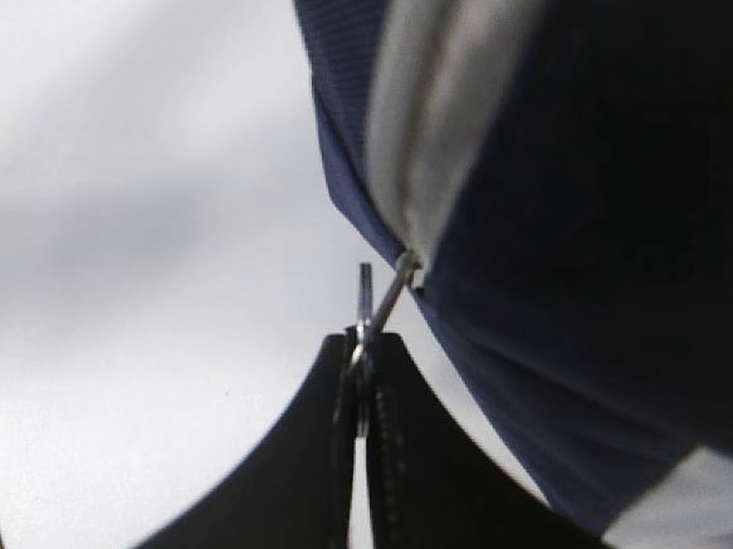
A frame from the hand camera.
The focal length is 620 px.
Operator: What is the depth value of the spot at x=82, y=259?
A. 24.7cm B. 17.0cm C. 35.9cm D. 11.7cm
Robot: A.
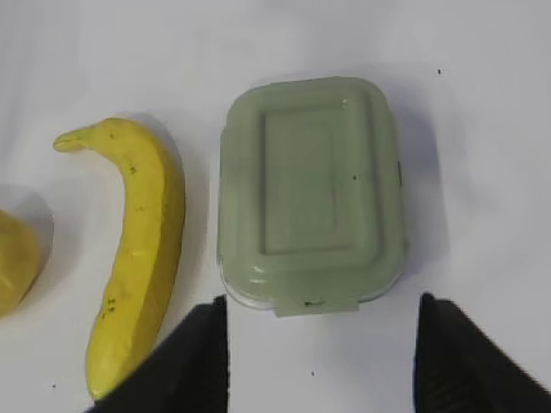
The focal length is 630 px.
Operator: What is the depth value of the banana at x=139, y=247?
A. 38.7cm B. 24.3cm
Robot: A.
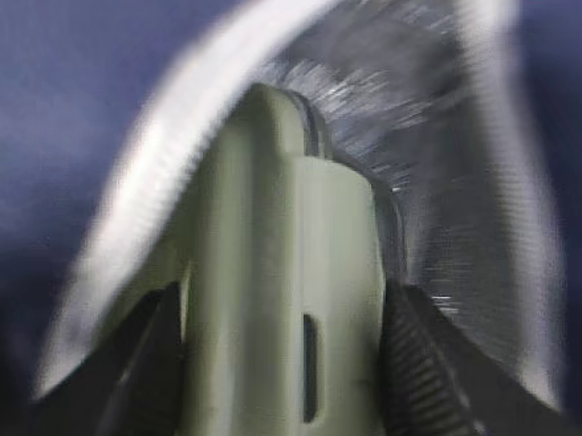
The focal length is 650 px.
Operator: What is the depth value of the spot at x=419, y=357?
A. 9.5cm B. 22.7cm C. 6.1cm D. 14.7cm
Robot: A.
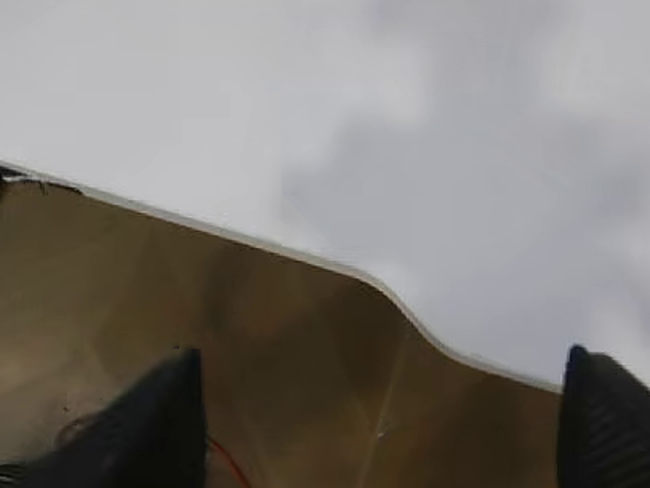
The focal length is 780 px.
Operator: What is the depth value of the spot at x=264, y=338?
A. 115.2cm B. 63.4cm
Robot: A.
